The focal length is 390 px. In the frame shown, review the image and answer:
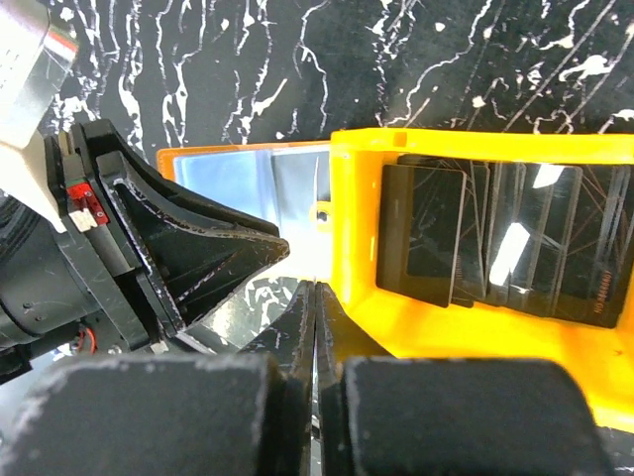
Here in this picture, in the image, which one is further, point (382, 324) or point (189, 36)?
point (189, 36)

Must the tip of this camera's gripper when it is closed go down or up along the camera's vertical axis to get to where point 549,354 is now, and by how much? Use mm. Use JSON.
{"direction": "down", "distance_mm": 40}

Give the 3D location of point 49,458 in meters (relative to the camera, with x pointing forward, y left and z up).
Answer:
(0.029, 0.021, -0.017)

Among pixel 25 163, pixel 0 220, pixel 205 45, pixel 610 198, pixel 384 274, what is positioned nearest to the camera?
pixel 25 163

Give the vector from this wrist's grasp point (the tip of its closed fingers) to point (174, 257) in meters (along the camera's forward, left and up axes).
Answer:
(0.044, 0.071, 0.012)

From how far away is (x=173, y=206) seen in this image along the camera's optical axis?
0.183m

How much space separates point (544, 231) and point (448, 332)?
0.080 m

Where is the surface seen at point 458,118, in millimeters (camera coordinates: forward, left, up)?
(230, -82, 74)

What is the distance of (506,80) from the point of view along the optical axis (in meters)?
0.214

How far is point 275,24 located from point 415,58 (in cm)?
10.2

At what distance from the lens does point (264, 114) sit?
0.286 meters

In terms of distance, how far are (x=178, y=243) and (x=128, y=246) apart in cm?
2.9

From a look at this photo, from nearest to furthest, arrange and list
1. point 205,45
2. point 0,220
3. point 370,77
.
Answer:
1. point 0,220
2. point 370,77
3. point 205,45

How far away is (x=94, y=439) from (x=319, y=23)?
272mm

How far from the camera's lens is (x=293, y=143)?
10.68 inches

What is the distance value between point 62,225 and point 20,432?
13.5cm

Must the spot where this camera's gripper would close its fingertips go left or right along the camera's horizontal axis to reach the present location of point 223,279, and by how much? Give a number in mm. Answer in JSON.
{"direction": "left", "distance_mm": 54}

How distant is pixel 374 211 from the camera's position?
25.6cm

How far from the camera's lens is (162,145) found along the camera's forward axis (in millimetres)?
337

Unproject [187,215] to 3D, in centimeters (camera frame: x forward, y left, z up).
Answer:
(18.8, 6.5, 1.3)

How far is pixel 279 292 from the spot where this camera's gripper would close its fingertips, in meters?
0.176

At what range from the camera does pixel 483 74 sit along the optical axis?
0.716 ft

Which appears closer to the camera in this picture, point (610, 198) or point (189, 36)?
point (610, 198)

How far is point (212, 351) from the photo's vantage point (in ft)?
1.233

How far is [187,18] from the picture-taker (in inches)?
11.57

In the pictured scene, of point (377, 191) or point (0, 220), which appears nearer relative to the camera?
point (0, 220)

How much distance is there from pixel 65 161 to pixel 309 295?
0.380 ft
